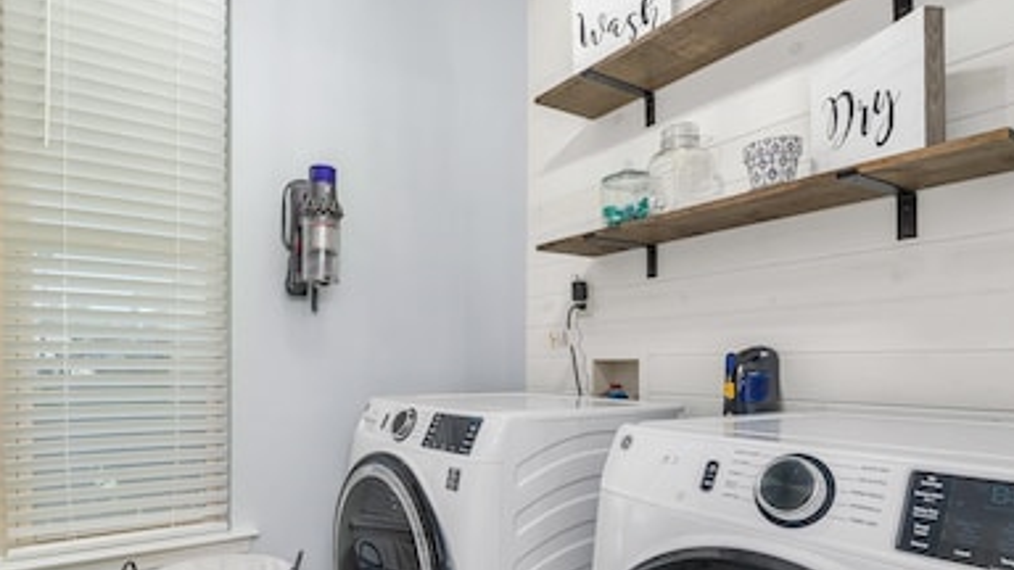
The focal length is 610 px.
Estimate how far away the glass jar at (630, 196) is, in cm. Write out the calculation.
Edge pixels: (627, 167), (627, 222)
Actual size ~ 15.7 cm
Size in pixels = 222 - 167 = 55 px
Depth = focal length * actual size / size in pixels = 610 * 15.7 / 55 = 174.1 cm
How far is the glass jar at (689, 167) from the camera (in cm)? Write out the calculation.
Edge pixels: (683, 121), (683, 206)
Actual size ~ 23.1 cm
Size in pixels = 206 - 121 = 85 px
Depth = focal length * actual size / size in pixels = 610 * 23.1 / 85 = 165.8 cm
